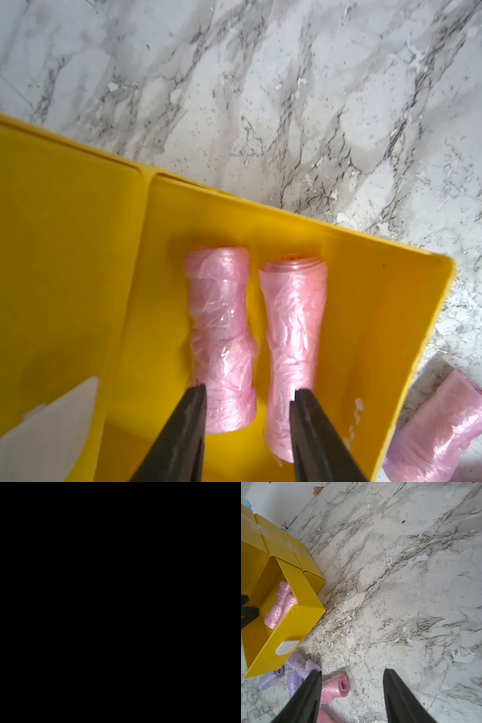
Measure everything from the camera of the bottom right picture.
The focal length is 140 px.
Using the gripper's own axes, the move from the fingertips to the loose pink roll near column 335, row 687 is 1.0 in to the left, 6.4 in down and 3.9 in forward.
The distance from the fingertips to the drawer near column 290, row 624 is 6.2 in.
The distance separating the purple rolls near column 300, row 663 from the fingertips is 10.9 in.
